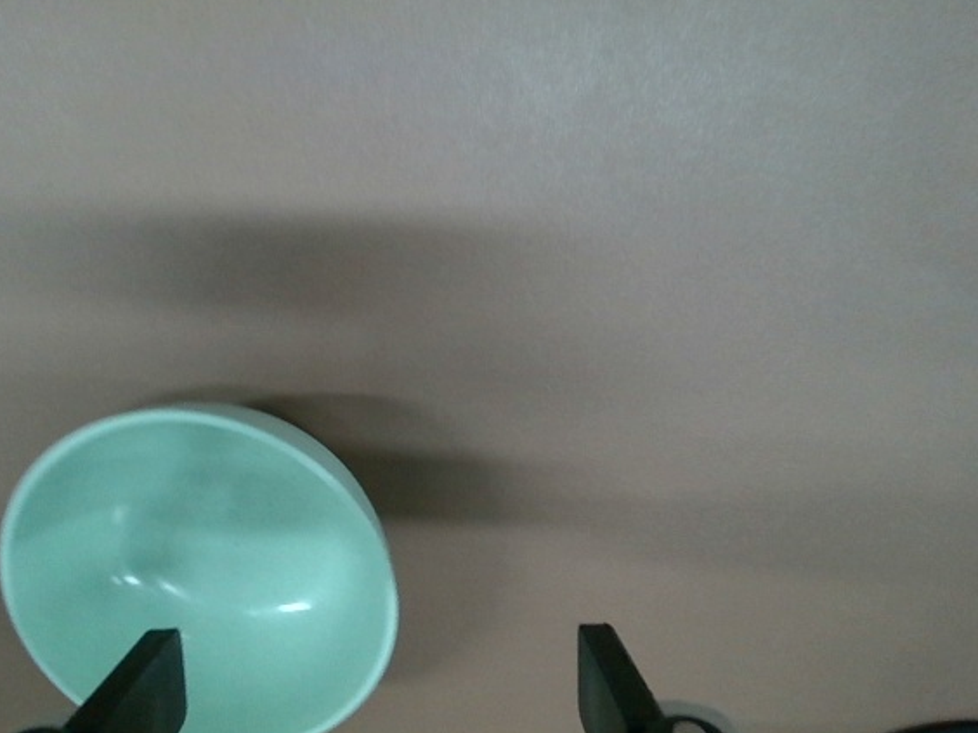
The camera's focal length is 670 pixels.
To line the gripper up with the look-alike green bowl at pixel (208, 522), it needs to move 8 centimeters left.
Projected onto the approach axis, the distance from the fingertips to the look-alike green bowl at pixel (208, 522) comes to 11 centimeters.
